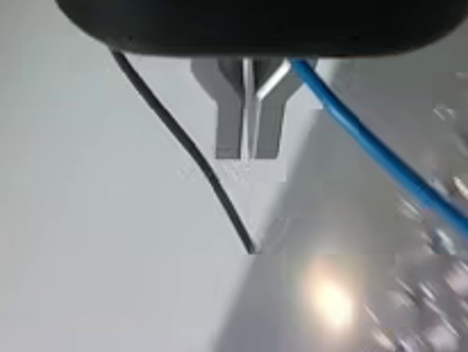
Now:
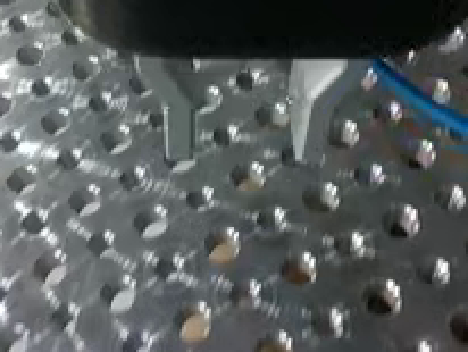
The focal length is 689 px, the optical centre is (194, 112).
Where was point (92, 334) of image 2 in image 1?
out of view
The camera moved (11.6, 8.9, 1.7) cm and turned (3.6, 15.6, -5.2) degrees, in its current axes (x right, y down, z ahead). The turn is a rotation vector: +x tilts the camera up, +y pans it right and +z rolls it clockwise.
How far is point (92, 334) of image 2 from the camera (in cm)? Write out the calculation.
Match in image 1: out of view, so can't triangulate
Depth by eye ≈ 17.0 cm
